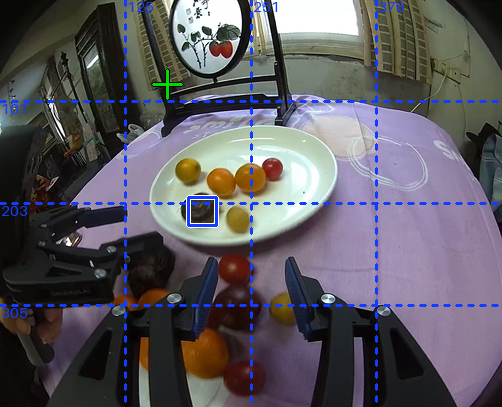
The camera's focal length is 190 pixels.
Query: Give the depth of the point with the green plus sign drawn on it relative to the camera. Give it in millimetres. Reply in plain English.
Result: The camera is 434 mm from the point with the green plus sign drawn on it.
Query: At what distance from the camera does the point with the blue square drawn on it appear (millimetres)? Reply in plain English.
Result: About 209 mm from the camera.
